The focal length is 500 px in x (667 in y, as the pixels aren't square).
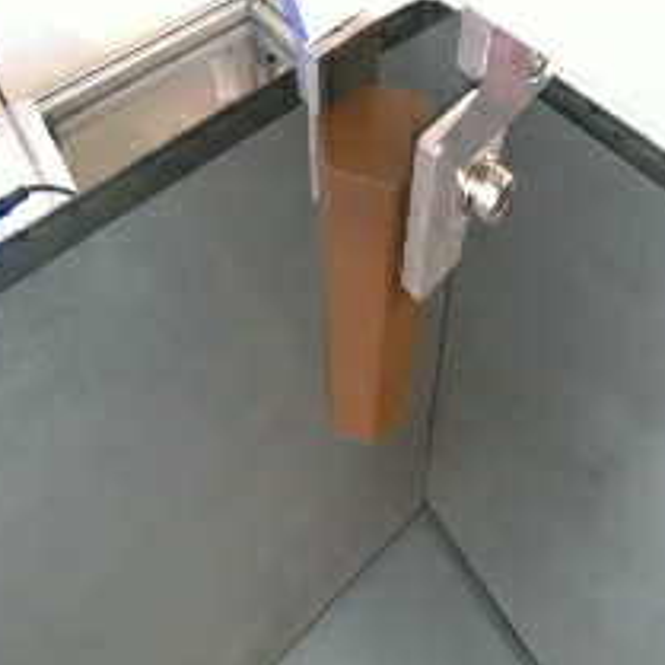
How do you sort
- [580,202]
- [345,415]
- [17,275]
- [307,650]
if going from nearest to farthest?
[345,415] → [17,275] → [580,202] → [307,650]

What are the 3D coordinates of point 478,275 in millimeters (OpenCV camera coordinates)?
(95, -28, 318)

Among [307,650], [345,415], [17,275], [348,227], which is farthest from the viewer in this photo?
[307,650]

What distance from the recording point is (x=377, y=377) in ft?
0.564

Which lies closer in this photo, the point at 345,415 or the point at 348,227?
the point at 348,227

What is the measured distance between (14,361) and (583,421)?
0.295 metres

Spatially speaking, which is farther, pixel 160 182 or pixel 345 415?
pixel 160 182

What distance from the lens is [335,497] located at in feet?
1.007

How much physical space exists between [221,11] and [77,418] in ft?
1.926

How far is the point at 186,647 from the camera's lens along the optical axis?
0.277m

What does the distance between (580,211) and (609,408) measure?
8.6cm

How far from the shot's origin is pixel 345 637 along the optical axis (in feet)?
1.010

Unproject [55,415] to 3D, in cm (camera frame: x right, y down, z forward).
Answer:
(-13.4, 3.0, 24.6)

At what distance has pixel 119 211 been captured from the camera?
26.3 cm

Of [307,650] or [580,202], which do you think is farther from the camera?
[307,650]

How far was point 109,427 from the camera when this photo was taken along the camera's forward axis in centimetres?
25.5

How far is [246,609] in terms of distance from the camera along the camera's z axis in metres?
0.289

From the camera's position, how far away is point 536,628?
28.5 cm

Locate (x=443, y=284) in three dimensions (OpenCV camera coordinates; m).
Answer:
(0.074, -0.024, 0.328)

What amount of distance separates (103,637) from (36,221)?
0.165 meters

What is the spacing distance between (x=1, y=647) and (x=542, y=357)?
304 millimetres

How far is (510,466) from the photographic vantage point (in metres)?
0.299

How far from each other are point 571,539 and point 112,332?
0.856 ft
